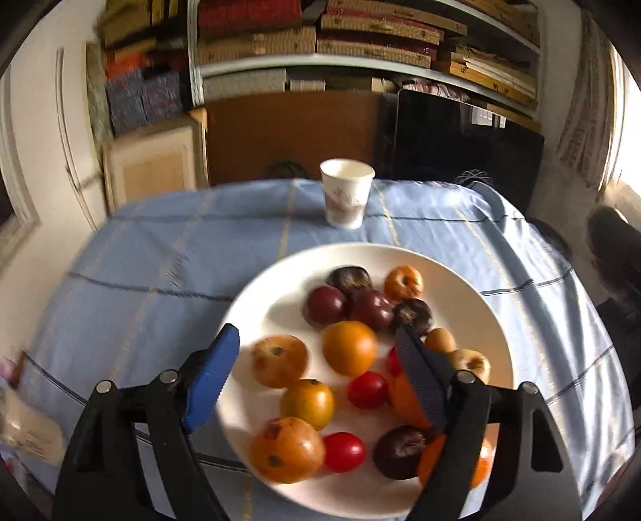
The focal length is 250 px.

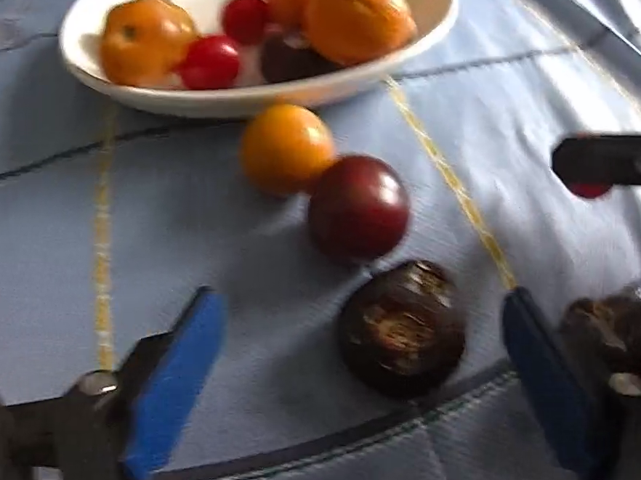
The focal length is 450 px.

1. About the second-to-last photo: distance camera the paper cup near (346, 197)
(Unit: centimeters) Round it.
32 centimeters
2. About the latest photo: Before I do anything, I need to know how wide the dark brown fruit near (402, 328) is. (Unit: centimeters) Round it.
4 centimeters
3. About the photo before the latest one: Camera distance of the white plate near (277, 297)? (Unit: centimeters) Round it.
23 centimeters
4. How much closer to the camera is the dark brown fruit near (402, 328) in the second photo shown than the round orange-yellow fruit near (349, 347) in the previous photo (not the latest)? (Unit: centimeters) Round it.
3 centimeters
